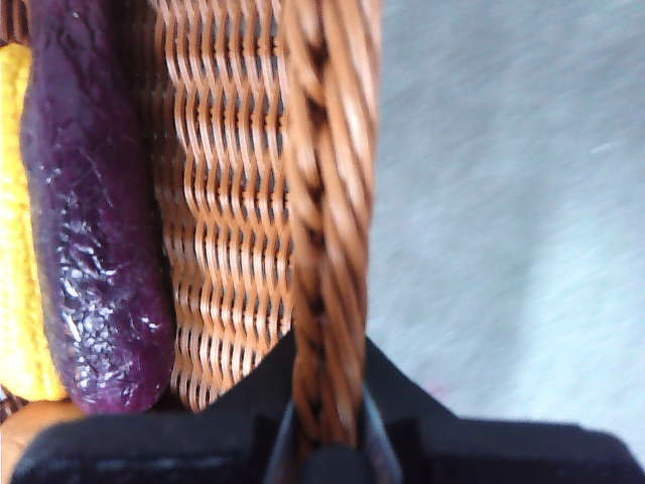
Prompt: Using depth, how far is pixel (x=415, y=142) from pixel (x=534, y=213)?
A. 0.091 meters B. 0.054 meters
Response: B. 0.054 meters

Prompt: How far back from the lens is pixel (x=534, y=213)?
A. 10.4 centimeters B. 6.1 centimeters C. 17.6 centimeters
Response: C. 17.6 centimeters

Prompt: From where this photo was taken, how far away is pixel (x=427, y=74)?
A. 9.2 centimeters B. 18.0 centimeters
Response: B. 18.0 centimeters

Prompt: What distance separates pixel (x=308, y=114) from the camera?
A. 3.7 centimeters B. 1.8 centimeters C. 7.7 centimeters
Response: C. 7.7 centimeters

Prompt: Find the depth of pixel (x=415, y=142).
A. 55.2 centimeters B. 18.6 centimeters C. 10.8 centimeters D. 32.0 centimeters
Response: B. 18.6 centimeters

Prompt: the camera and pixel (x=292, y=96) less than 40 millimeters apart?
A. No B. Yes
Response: A. No

